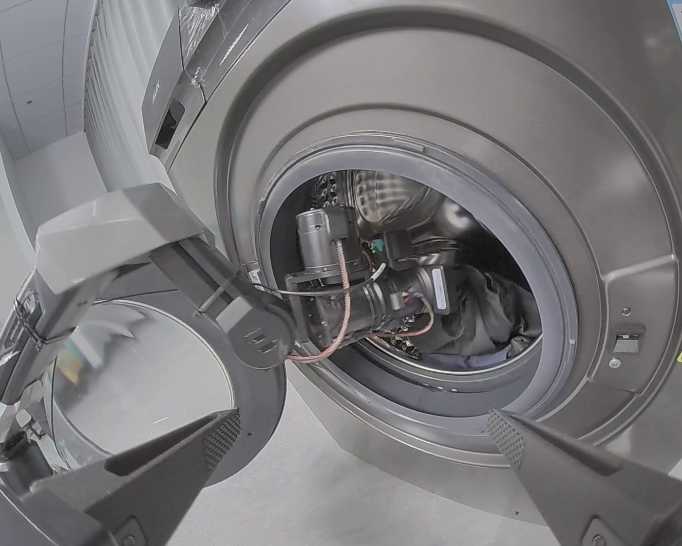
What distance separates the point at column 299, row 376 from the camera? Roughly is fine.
~44 cm.
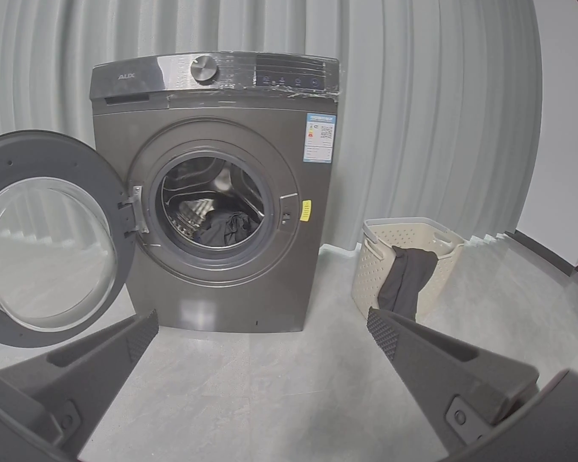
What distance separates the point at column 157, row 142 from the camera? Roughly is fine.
~43 cm.
